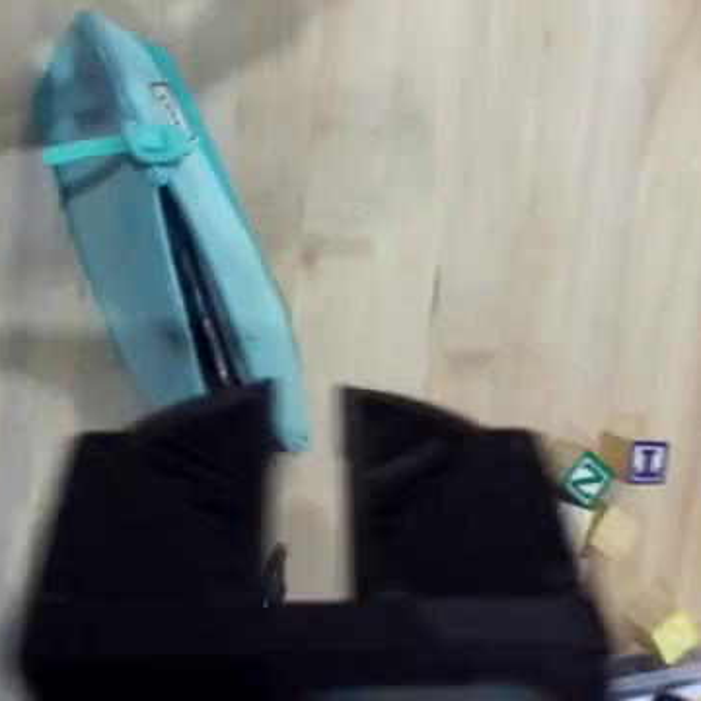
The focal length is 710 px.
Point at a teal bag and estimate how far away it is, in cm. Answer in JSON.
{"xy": [185, 295], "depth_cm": 32.1}
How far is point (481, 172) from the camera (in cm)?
44.9
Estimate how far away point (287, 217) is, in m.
0.420
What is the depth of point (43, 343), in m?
0.391
